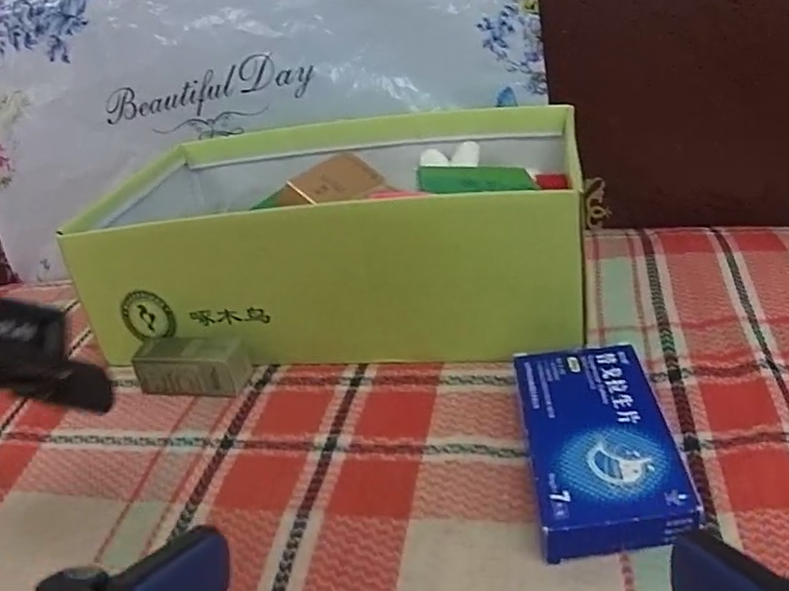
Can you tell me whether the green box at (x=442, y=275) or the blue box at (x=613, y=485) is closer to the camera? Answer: The blue box.
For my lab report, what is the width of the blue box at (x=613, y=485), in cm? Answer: 5.5 centimetres.
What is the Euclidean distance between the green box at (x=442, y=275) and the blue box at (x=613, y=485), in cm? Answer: 12.8 centimetres.
